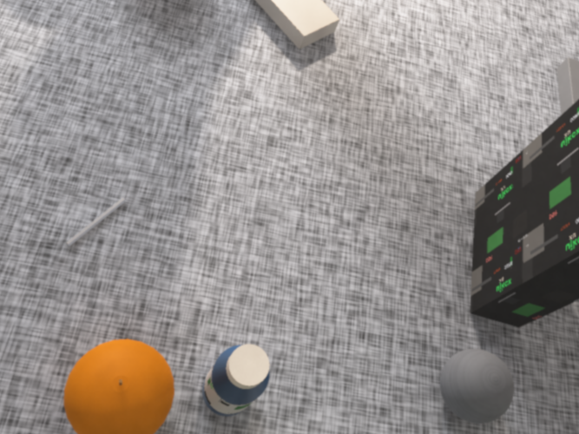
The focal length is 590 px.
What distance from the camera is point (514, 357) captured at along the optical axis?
0.614m

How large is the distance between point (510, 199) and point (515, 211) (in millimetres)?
20

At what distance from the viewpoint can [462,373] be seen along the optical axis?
53.2 centimetres

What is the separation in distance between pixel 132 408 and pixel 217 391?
0.208 feet

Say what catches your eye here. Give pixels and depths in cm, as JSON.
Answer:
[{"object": "ball", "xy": [477, 385], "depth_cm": 52.3}, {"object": "box", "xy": [291, 3], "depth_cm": 72.1}]

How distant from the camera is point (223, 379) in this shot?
1.480 ft

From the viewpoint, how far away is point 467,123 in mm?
740

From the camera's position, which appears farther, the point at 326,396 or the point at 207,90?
the point at 207,90

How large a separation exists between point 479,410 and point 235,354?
0.234 m

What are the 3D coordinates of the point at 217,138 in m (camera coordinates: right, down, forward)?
(-0.077, -0.084, 0.640)

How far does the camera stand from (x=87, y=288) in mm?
539

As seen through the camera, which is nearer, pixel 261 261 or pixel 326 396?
pixel 326 396

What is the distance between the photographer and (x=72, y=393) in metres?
0.443

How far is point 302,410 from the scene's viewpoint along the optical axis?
0.539 metres

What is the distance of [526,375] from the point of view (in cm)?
60.8

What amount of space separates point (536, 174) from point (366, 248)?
18.4cm

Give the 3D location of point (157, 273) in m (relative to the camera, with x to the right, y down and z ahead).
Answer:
(-0.123, 0.053, 0.561)
